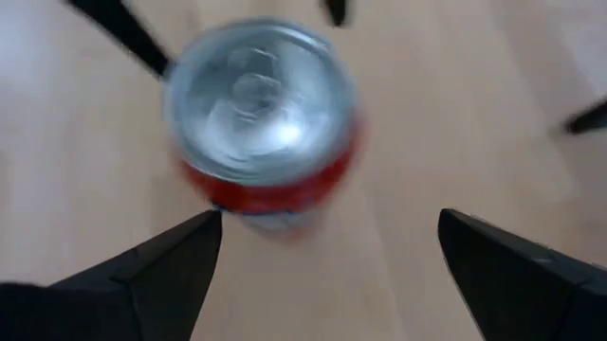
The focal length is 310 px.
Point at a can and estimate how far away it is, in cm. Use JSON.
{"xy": [262, 114], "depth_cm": 8.7}
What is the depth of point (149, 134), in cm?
21.6
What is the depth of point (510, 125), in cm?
22.1
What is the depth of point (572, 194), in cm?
20.6
